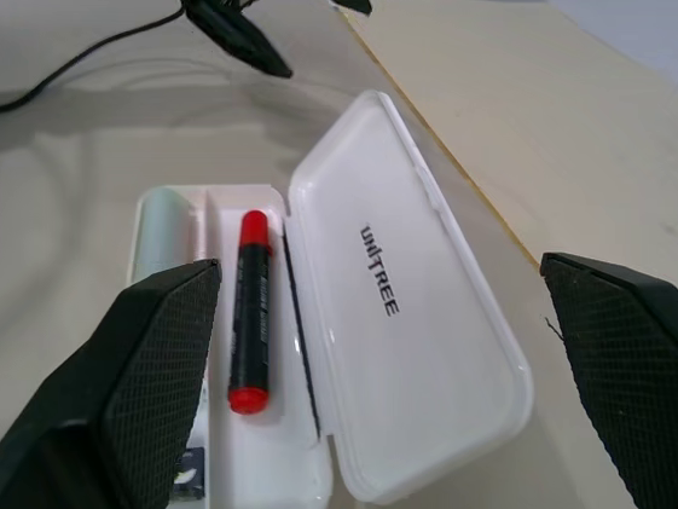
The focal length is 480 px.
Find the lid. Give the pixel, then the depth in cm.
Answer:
[397,352], 18.7 cm

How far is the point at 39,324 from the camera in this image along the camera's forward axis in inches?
8.93

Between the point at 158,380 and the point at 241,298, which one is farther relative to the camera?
the point at 241,298

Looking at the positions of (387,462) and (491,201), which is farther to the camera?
(491,201)

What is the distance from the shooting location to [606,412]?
0.079 meters

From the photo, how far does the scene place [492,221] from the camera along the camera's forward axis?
1.136ft

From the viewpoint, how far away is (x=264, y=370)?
0.681 ft

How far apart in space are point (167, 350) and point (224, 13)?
269 millimetres

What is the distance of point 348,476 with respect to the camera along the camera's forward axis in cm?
18.7

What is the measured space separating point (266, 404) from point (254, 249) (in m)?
0.085

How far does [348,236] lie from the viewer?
237mm

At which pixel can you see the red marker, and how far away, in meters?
(250, 311), 0.224 meters

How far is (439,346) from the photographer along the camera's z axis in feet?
0.549

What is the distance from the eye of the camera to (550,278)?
0.328ft

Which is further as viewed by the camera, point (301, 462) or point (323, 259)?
point (323, 259)

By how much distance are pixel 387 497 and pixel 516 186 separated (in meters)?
0.285

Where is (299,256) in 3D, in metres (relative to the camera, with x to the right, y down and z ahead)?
(-0.022, 0.001, 0.268)

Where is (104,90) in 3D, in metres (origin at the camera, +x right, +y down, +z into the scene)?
(-0.189, -0.133, 0.381)
